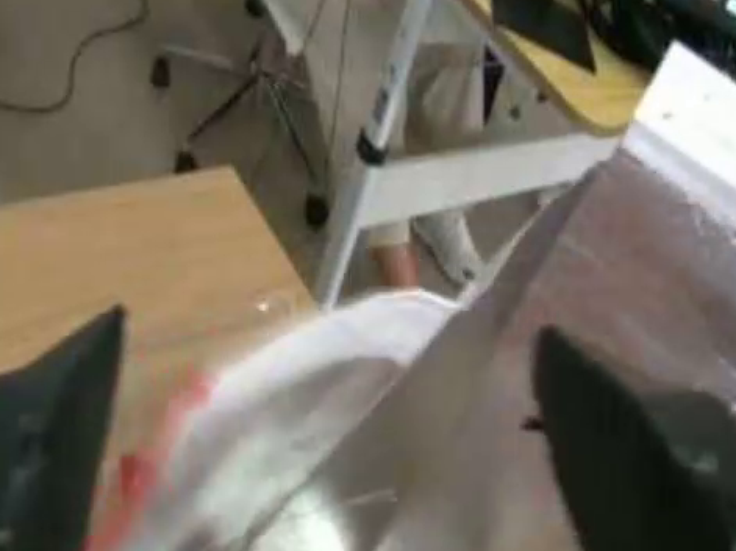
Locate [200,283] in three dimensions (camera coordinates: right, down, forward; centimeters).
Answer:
(-14.7, 0.5, 65.5)

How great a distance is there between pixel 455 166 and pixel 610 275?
5.010 feet

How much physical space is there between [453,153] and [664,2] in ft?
2.008

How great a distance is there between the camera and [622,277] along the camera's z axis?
29.9 cm

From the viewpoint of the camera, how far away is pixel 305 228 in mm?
2155

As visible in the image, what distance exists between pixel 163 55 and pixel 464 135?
3.301 feet

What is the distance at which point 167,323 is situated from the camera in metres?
0.610

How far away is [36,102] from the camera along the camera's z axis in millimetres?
2069

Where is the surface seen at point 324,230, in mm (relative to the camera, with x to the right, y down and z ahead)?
(-129, -94, 2171)

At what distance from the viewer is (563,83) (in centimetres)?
115.2

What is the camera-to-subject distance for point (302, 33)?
178.2 centimetres

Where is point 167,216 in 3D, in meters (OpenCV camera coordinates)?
(-0.186, -0.042, 0.694)

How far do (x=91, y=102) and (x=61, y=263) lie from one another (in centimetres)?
169.0

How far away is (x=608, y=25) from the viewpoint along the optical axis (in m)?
1.310

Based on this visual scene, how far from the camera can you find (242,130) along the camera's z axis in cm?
233.6

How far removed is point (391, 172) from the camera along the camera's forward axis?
160.9 cm
